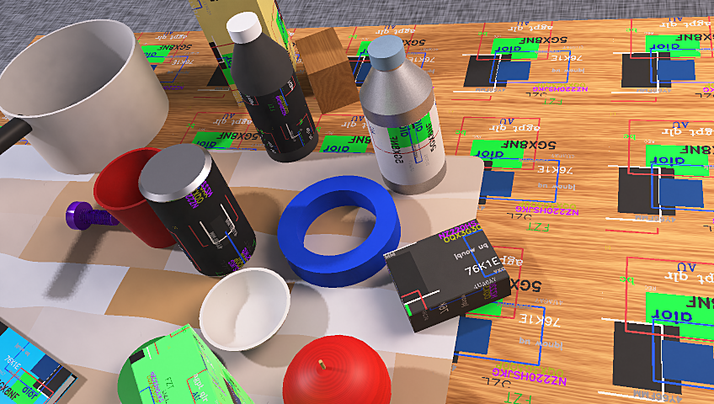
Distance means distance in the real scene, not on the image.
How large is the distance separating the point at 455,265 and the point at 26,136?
510mm

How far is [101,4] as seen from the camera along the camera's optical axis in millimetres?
2324

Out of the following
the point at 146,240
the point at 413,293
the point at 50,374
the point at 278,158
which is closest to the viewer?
the point at 413,293

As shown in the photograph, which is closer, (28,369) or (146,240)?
(28,369)

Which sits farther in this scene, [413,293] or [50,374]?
[50,374]

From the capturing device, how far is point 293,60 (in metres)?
0.81

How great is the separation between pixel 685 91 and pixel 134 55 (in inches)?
22.89

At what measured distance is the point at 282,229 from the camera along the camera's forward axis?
0.63 metres

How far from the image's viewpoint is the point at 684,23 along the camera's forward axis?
717 mm

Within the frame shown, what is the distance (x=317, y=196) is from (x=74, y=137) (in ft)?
0.96

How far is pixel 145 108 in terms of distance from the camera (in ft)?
2.53

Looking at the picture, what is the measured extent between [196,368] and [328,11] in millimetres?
1747

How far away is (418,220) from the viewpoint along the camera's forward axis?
2.059 ft

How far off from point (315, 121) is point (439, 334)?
305 mm

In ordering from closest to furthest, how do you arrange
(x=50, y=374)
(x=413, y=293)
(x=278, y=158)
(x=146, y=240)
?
(x=413, y=293)
(x=50, y=374)
(x=146, y=240)
(x=278, y=158)

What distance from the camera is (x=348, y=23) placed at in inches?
75.81

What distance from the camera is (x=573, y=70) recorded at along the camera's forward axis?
0.71 metres

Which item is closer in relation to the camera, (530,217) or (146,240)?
(530,217)

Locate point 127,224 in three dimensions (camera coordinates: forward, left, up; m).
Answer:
(0.639, 0.219, -0.021)

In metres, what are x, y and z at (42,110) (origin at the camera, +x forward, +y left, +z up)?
(0.836, 0.393, 0.114)

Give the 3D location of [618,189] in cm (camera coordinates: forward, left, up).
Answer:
(60.1, -23.5, 1.1)

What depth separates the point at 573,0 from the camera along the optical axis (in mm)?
1767

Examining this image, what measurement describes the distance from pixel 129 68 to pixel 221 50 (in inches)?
4.14
